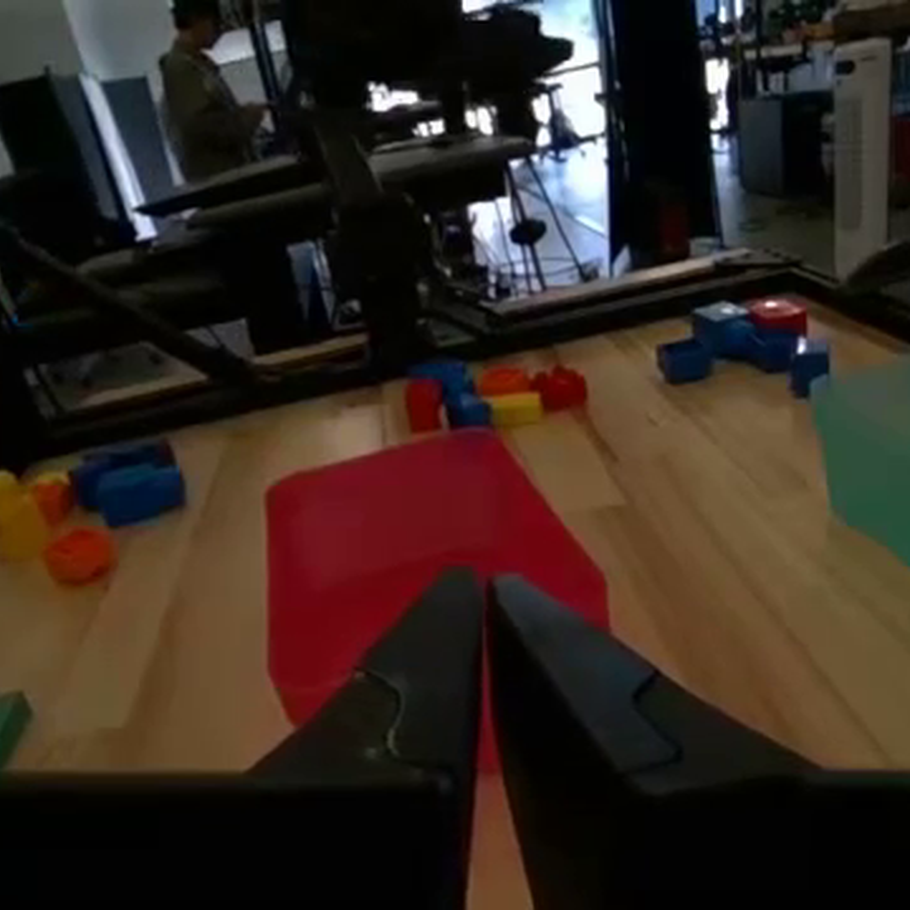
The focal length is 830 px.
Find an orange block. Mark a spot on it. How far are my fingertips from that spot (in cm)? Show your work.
Where the fingertips would meet: pixel (491, 602), depth ≈ 10.9 cm
Orange block: pixel (79, 557), depth ≈ 52.7 cm
Forward = object depth - fingertip depth = 52.7 - 10.9 = 41.8 cm
Right of the fingertips ≈ -22.4 cm
Down from the fingertips ≈ 4.3 cm
Straight-line distance = sqrt(forward^2 + right^2 + down^2) = sqrt(41.8^2 + (-22.4)^2 + 4.3^2) = 47.6 cm
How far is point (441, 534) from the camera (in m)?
0.46
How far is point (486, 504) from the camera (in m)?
0.45
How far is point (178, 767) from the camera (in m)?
0.36
